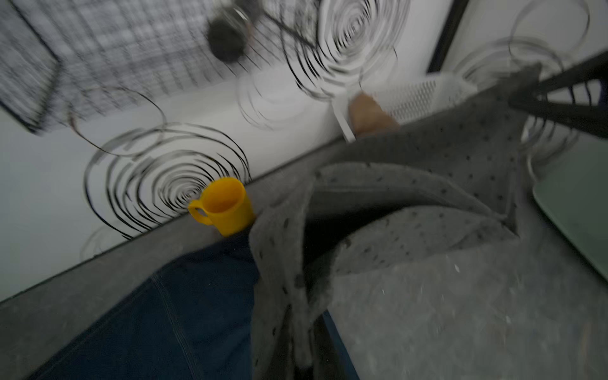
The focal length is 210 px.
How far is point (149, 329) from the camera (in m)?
0.35
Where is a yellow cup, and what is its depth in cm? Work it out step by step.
Location: (224, 202)
Edge pixels: (205, 188), (244, 228)
Size in pixels = sqrt((244 - 205)**2 + (228 - 188)**2) = 56 px
Real size ~ 10.3 cm
Depth = focal length * real size / size in pixels = 210 * 10.3 / 56 = 38.6 cm
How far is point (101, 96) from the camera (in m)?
0.31
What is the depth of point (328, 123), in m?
0.55
